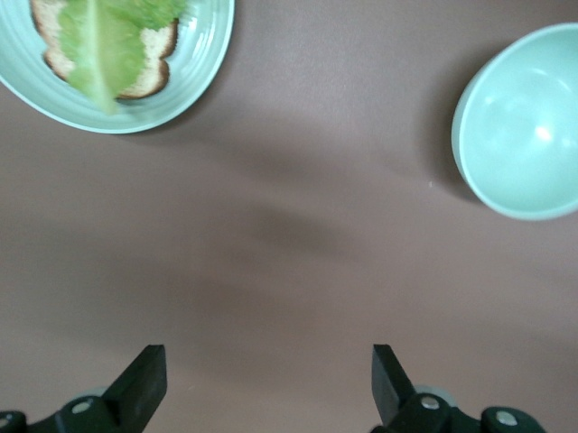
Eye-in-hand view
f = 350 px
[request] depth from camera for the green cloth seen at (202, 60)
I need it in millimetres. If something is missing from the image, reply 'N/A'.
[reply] N/A
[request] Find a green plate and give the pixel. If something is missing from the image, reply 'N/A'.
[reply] (200, 82)
